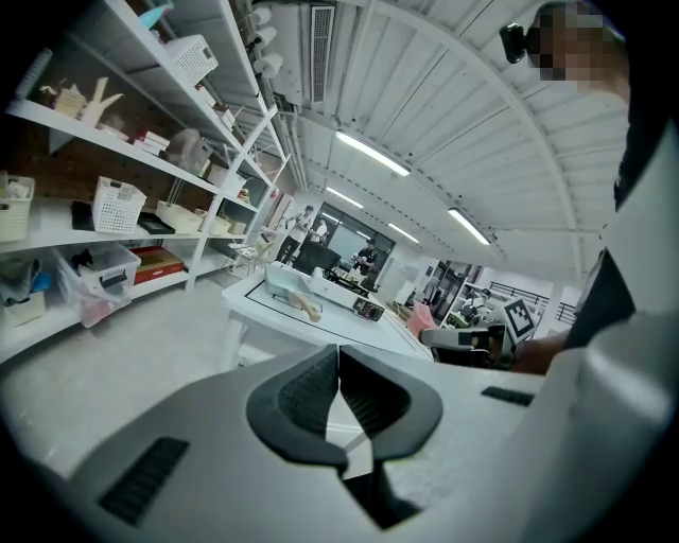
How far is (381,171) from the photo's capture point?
9.579 feet

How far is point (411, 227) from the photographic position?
456.8 centimetres

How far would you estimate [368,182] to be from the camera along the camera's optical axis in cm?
363.4

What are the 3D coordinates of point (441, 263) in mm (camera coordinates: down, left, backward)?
(-238, -3517, -4859)

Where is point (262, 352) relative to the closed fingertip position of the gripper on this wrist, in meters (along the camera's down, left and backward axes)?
(0.234, 0.270, -0.383)

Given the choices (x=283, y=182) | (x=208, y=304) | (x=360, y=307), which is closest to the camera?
(x=360, y=307)

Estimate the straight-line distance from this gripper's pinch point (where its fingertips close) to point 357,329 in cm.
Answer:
45.2

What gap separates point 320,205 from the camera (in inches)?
180.83

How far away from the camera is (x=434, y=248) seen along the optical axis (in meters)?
4.62

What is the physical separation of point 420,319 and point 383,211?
316.4 cm

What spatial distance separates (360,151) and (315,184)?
228.0 centimetres

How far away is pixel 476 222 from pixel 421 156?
189.0cm

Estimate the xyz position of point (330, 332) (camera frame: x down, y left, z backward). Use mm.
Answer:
(173, 21, -427)

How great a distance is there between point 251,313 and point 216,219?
1.52 m

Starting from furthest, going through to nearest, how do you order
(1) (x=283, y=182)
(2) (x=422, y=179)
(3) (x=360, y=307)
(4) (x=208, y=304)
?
(1) (x=283, y=182), (2) (x=422, y=179), (4) (x=208, y=304), (3) (x=360, y=307)

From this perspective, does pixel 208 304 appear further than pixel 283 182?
No

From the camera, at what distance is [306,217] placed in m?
3.46

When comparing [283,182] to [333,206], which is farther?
[333,206]

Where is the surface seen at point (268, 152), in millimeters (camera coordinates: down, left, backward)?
(-1726, 1001, -1908)

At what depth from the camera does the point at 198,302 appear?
121.5 centimetres

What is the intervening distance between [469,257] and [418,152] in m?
3.53

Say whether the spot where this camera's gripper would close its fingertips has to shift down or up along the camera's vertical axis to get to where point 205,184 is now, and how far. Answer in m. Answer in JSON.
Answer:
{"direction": "up", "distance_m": 0.701}

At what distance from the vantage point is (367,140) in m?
2.14

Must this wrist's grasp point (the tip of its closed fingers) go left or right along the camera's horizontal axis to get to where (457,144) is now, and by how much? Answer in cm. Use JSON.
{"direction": "right", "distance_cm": 151.8}

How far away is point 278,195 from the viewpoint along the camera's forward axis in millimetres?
4165

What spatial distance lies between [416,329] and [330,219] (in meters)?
3.65

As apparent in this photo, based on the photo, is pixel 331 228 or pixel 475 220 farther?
pixel 331 228
